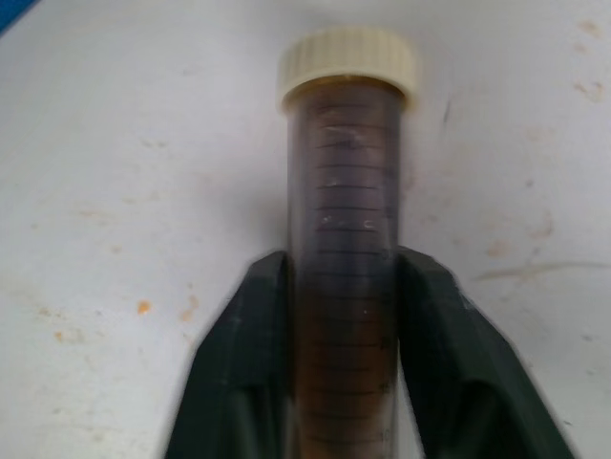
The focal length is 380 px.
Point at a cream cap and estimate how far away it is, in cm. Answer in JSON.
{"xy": [353, 50], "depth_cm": 8.3}
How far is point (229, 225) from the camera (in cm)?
11.4
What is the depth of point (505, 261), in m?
0.104
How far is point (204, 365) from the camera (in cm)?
6.2
